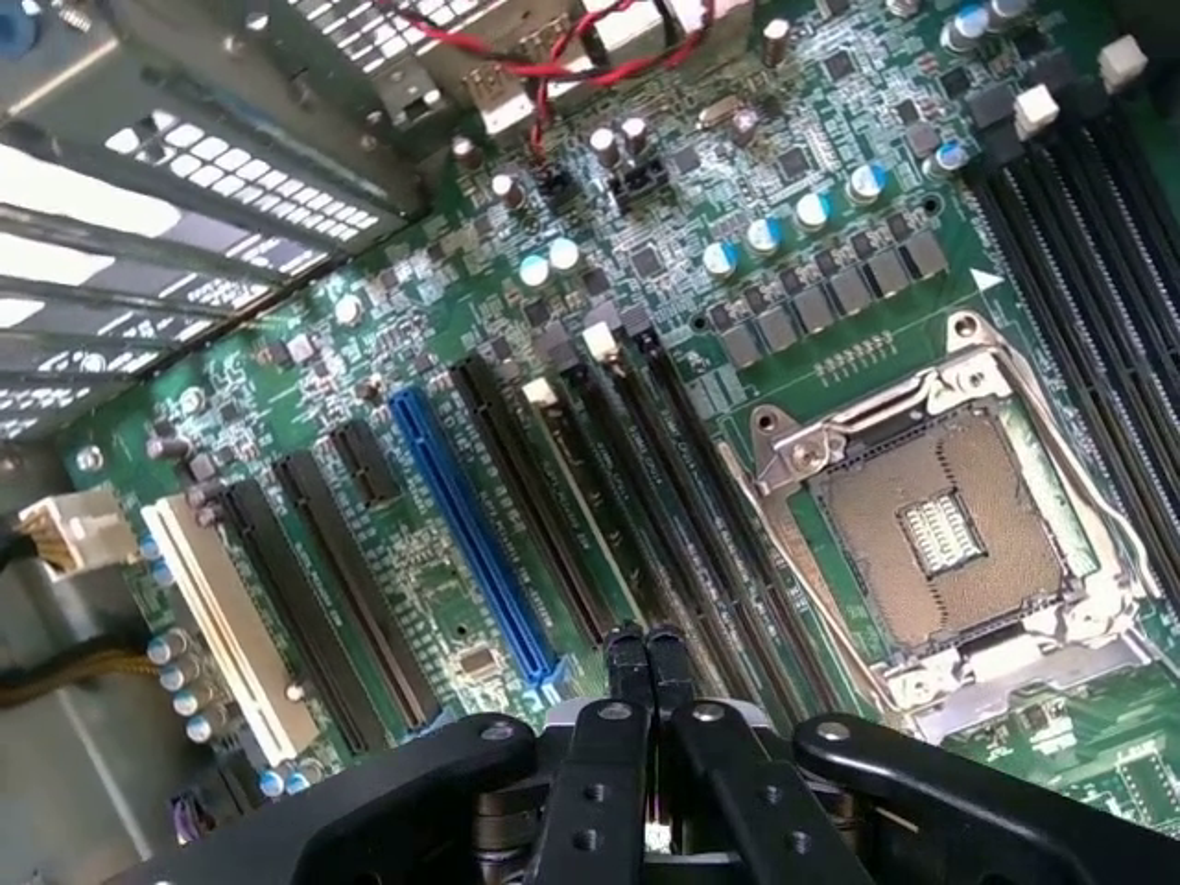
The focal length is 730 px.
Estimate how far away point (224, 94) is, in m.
0.121
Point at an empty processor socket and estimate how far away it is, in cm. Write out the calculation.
Location: (932, 526)
Endpoints: (865, 396), (1044, 678)
Size in the image = sqrt((1044 - 865)^2 + (678 - 396)^2) = 334 px
Actual size ≈ 8.5 cm
Depth = focal length * actual size / size in the image = 730 * 8.5 / 334 = 18.6 cm
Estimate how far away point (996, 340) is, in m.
0.186
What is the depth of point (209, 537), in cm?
21.9
